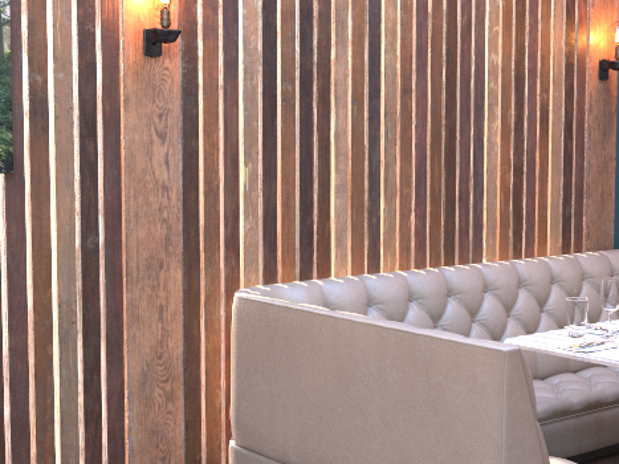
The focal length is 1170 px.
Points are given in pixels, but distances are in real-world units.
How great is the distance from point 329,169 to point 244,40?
701mm

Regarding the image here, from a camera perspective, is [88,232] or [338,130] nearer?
[88,232]

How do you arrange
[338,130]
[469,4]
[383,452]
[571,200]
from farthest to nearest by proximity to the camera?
[571,200] → [469,4] → [338,130] → [383,452]

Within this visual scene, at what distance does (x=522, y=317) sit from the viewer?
5675 millimetres

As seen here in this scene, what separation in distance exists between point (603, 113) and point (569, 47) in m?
0.45

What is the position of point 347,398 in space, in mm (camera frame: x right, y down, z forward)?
(137, 584, 4129)

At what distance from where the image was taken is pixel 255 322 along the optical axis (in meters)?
4.59

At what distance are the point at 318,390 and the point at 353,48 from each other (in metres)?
1.74

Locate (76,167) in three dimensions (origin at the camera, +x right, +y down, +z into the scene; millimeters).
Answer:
(-880, -245, 4582)

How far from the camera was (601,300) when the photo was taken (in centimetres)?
466

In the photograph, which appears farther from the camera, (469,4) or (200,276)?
(469,4)

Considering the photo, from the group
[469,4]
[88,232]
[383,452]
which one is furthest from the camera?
[469,4]

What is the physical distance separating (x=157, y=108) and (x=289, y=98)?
0.65 metres

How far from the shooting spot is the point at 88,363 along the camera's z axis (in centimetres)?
463

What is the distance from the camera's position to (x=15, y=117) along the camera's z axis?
4394 mm

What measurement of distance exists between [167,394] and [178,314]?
32 centimetres

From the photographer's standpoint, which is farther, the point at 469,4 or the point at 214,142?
the point at 469,4

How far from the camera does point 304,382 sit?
14.2 ft

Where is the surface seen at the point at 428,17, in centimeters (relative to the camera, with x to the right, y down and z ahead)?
(57, -102, 556)

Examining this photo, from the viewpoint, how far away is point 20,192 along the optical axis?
4.43m

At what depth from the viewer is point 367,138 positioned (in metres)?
5.37

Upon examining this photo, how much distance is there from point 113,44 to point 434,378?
185cm

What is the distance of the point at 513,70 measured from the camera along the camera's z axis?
5915 mm
